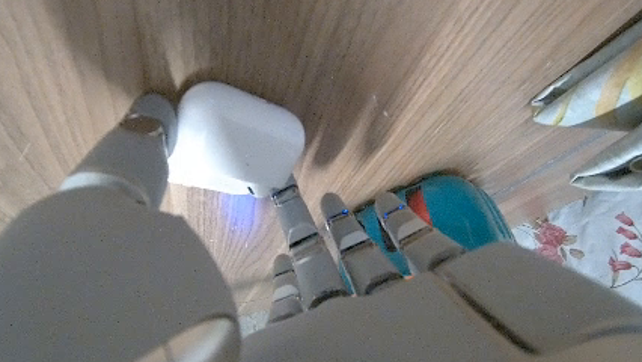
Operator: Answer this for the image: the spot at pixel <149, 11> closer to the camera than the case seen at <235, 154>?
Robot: yes
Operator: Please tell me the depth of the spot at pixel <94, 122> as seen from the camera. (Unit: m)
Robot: 0.128 metres
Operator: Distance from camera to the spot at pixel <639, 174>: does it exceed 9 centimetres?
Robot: yes
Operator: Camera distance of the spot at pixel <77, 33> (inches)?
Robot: 3.8 inches
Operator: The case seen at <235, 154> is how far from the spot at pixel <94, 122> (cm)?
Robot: 5.9 centimetres
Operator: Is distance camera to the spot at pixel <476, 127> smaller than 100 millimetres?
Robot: no
